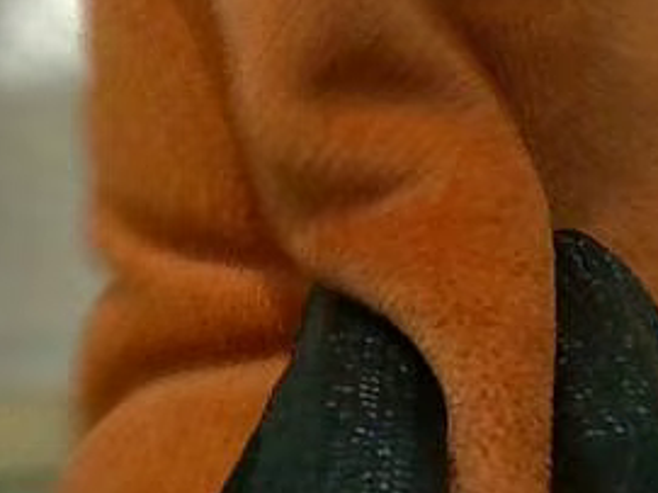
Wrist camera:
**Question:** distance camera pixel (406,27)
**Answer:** 7.5 cm.

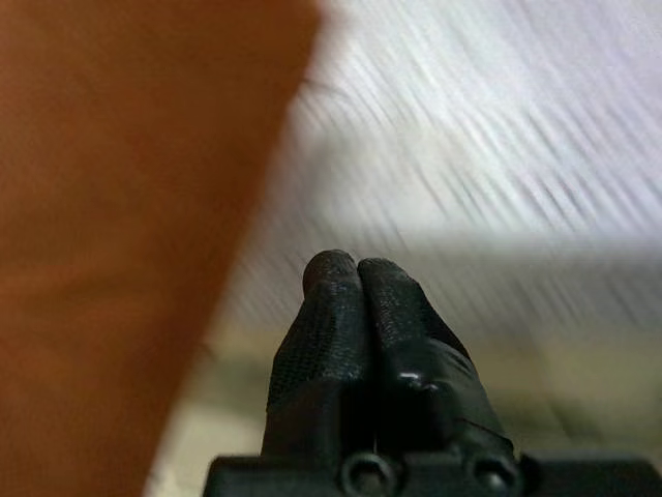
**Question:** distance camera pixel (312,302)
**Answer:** 7.0 cm.

